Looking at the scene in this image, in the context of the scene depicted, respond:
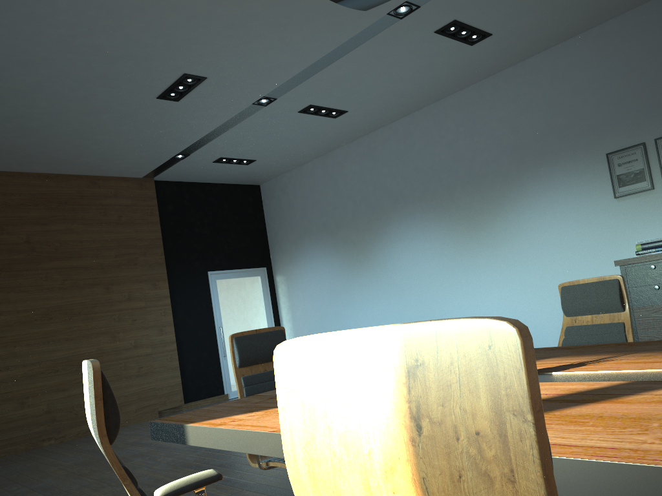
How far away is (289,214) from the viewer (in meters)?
10.1

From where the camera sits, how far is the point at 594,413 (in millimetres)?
1446

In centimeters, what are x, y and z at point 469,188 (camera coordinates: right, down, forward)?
(176, -110, 732)

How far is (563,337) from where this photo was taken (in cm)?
338

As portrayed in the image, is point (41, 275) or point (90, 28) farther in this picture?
point (41, 275)

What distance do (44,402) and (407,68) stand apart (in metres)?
6.25

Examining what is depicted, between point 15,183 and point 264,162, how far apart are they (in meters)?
3.55

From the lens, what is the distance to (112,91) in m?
5.81

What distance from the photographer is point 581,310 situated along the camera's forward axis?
3295 mm

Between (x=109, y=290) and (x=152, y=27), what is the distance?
15.3ft

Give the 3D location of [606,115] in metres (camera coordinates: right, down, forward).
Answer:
(2.89, -1.67, 6.03)

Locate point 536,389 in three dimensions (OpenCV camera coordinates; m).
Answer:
(0.19, 0.11, 0.53)

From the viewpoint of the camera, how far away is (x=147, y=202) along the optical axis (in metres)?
9.01

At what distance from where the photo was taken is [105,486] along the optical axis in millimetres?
4826

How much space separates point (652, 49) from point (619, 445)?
5.81 metres

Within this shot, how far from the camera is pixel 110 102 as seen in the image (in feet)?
19.9

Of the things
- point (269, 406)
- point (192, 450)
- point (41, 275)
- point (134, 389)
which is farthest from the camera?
point (134, 389)

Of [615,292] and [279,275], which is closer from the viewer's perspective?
[615,292]

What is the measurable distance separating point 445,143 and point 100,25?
14.7 ft

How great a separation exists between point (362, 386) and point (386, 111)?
7.40 meters

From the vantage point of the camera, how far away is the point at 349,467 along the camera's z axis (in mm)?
709

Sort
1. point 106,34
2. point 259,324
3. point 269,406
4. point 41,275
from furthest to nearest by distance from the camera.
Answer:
1. point 259,324
2. point 41,275
3. point 106,34
4. point 269,406
